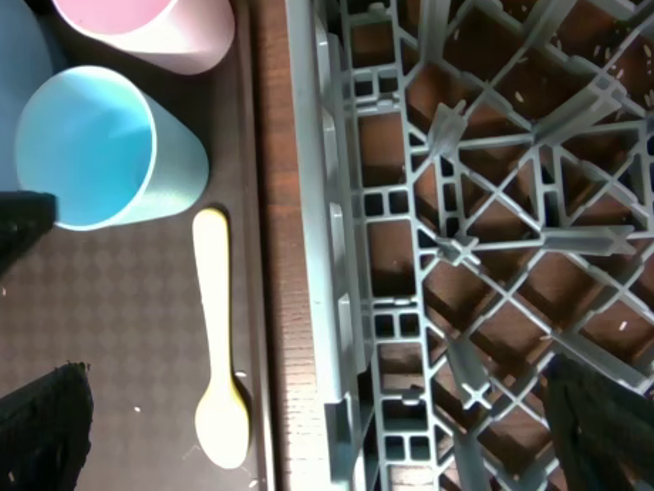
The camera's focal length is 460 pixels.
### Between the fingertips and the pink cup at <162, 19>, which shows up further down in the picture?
The fingertips are further down in the picture.

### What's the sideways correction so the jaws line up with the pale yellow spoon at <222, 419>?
Roughly 5 cm to the left.

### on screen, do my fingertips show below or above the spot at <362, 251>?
The fingertips appear below the spot at <362, 251> in the frame.

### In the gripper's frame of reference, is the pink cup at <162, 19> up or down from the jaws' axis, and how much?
It's 7 cm up.

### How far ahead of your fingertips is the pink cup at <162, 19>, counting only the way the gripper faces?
Close to 16 cm.

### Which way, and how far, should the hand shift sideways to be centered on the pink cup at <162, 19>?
Just about 7 cm to the left.

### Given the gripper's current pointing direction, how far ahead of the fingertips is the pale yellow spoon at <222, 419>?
About 13 cm, forward only.

